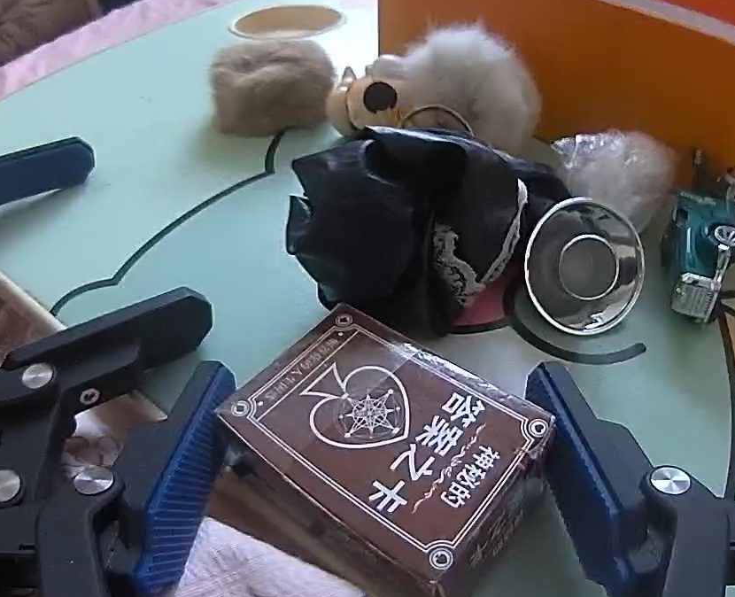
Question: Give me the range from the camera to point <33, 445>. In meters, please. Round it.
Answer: 0.09 m.

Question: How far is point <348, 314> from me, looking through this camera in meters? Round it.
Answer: It's 0.12 m away.

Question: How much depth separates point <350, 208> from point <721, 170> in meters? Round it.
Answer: Roughly 0.05 m farther from the camera.

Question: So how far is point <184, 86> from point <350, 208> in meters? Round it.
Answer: My estimate is 0.19 m.

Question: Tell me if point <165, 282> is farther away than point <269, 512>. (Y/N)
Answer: Y

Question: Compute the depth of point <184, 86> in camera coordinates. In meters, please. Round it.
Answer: Point <184, 86> sits about 0.26 m away.

